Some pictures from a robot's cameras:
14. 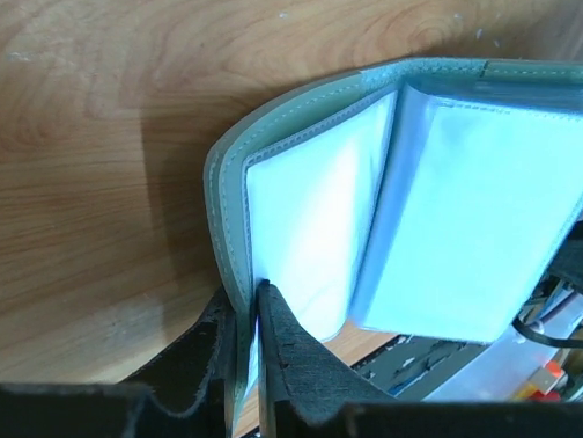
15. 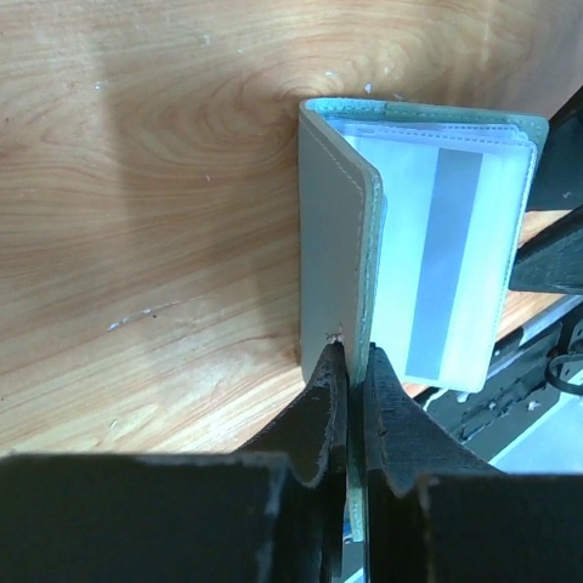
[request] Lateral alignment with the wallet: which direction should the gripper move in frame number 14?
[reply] right
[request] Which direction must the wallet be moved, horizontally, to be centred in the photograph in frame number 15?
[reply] left
